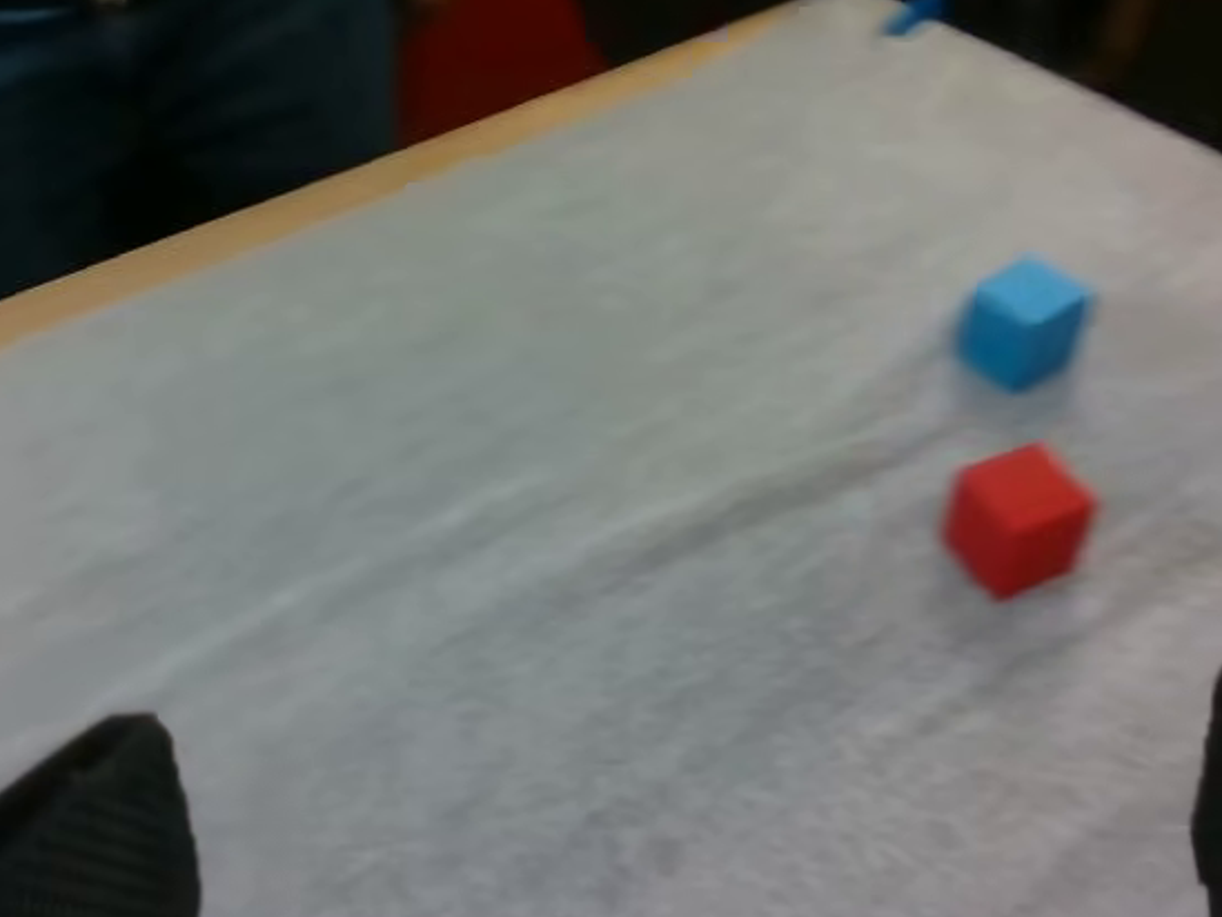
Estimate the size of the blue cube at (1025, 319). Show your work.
Actual span: about 5.7 cm
Edge pixels: (993, 378), (1055, 267)
Span in the image = sqrt((1055 - 993)^2 + (378 - 267)^2) = 127 px
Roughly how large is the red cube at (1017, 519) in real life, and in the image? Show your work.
Actual span: about 5.8 cm
Edge pixels: (965, 467), (1067, 570)
Span in the image = sqrt((1067 - 965)^2 + (570 - 467)^2) = 145 px
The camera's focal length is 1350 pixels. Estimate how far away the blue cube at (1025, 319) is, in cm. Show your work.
Depth = focal length * actual span / span in the image = 1350 * 5.7 / 127 = 60.6 cm
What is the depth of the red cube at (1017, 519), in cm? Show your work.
Depth = focal length * actual span / span in the image = 1350 * 5.8 / 145 = 54.0 cm
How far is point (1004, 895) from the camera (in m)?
0.449
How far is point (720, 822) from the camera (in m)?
0.472
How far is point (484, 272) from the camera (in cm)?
71.5
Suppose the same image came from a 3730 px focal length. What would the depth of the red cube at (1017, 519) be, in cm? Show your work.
Depth = focal length * actual span / span in the image = 3730 * 5.8 / 145 = 149.2 cm
